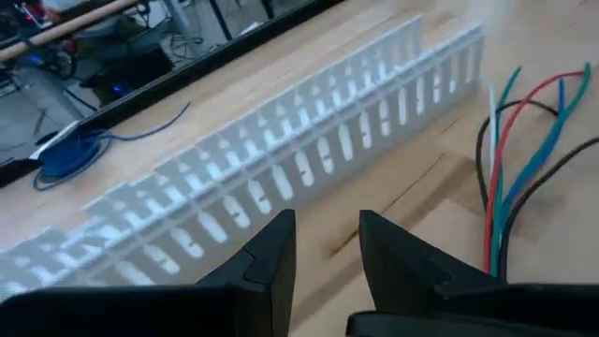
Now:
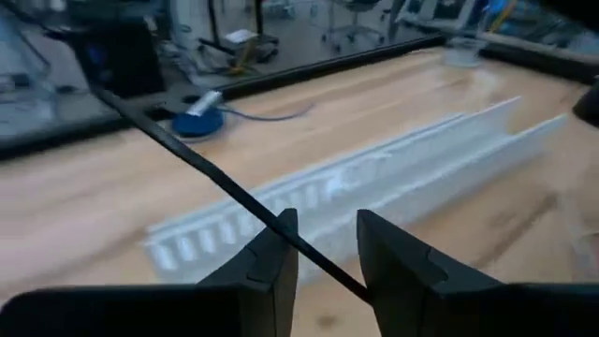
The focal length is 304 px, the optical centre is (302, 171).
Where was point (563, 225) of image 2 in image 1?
[457, 229]
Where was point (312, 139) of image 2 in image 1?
[171, 150]
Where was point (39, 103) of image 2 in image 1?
hidden
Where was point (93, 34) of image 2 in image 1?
[115, 73]
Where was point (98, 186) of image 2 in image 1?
out of view
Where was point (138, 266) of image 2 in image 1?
out of view
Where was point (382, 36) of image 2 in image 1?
out of view
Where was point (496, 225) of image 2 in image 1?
[338, 247]
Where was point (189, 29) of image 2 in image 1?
[203, 41]
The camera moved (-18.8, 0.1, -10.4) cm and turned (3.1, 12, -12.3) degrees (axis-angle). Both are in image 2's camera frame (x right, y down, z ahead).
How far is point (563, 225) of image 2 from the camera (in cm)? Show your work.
Match in image 1: (457, 229)
Lens distortion: small
Without the rotation = (457, 229) rotated by (-3.1, -12, 12.3) degrees = (369, 265)
Parallax in x = 369 - 563 = -194 px
Pixels from centre = 369 - 302 = 67 px
Depth = (focal length · move right - pixels from centre · move ahead) / parallax = (304 · (-18.8) - 67 · (-10.4)) / (-194) = (-5715.2 - (-696.8)) / (-194) = -5018.4 / (-194) = 25.9 cm
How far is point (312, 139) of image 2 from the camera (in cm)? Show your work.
Match in image 1: (171, 150)
Lens distortion: small
Without the rotation = (171, 150) rotated by (-3.1, -12, 12.3) degrees = (95, 127)
Parallax in x = 95 - 312 = -217 px
Pixels from centre = 95 - 302 = -207 px
Depth = (focal length · move right - pixels from centre · move ahead) / parallax = (304 · (-18.8) - (-207) · (-10.4)) / (-217) = (-5715.2 - 2152.8) / (-217) = -7868 / (-217) = 36.3 cm
